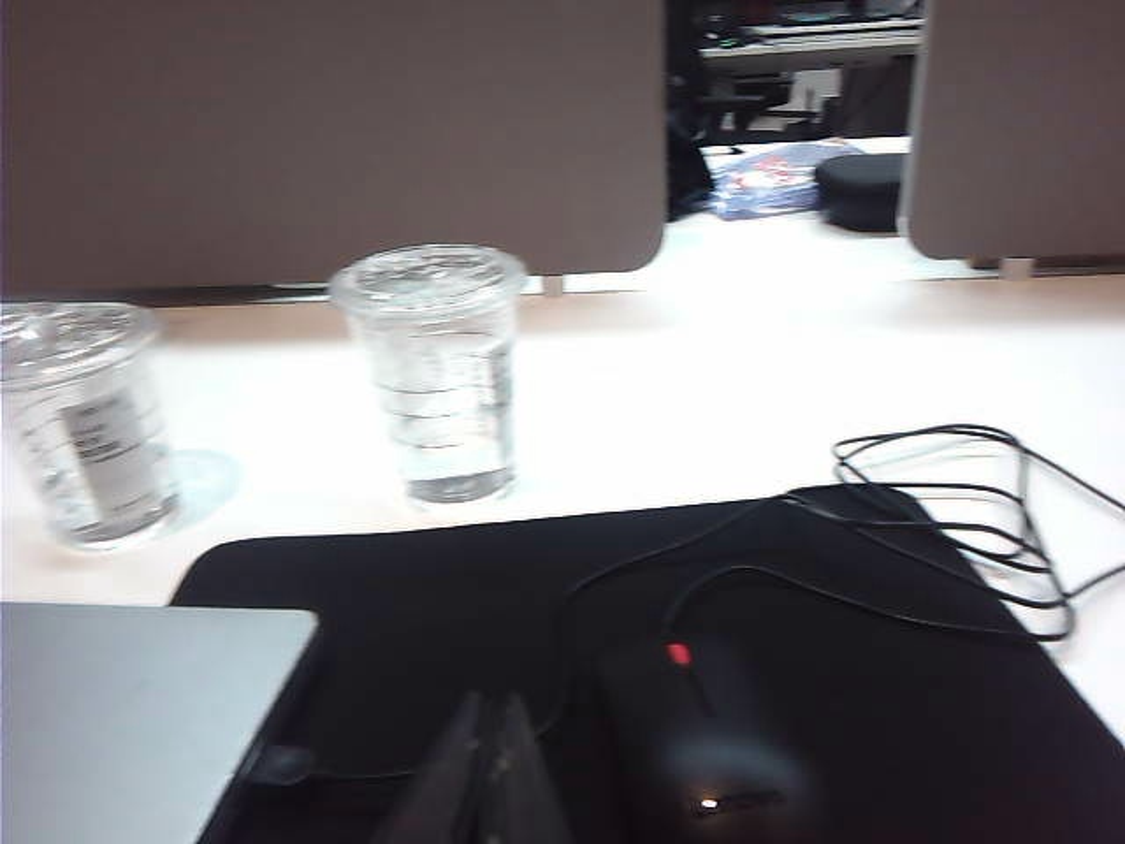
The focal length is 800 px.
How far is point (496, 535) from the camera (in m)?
0.394
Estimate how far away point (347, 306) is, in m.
0.366
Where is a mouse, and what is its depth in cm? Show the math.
Pixel: (712, 769)
Endpoints: (620, 765), (781, 730)
Span in pixels = √((781 - 620)² + (765 - 730)²) = 165 px
Physical span ≈ 5.4 cm
Distance from the camera = focal length · physical span / span in pixels = 800 · 5.4 / 165 = 26.2 cm
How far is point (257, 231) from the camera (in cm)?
70.7
